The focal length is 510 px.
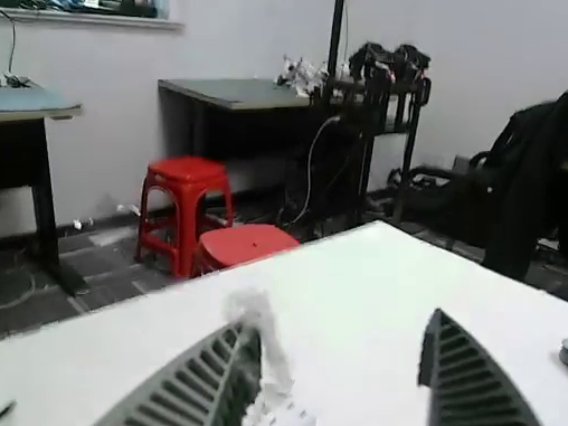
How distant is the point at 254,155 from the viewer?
2014 mm

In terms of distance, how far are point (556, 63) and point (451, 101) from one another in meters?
0.422

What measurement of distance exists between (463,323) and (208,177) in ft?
3.968

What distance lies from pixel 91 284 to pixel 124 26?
83.1 centimetres

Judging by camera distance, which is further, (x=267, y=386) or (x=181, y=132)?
(x=181, y=132)

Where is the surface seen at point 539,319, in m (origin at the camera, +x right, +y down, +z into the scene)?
(0.250, 0.104, 0.500)

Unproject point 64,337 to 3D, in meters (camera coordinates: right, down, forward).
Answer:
(-0.178, 0.100, 0.411)

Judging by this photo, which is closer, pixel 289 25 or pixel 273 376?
pixel 273 376

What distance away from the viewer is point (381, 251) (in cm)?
58.5

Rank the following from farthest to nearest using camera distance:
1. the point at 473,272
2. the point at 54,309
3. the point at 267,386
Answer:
1. the point at 54,309
2. the point at 473,272
3. the point at 267,386

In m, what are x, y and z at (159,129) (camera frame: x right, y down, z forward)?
(-0.455, -0.306, 1.851)

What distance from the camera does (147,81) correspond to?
1.762m

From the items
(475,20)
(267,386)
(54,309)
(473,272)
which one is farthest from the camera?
(475,20)

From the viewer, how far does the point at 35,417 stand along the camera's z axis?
342 millimetres

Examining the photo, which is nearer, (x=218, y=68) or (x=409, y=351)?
(x=409, y=351)

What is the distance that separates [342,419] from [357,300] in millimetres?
147

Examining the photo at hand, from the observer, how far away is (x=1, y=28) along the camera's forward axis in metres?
1.453

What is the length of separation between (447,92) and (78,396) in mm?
2014

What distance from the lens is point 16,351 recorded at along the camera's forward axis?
1.282 ft

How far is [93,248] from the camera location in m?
1.713

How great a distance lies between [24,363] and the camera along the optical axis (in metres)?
0.381

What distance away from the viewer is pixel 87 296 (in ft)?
4.867

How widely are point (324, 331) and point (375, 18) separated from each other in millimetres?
2031
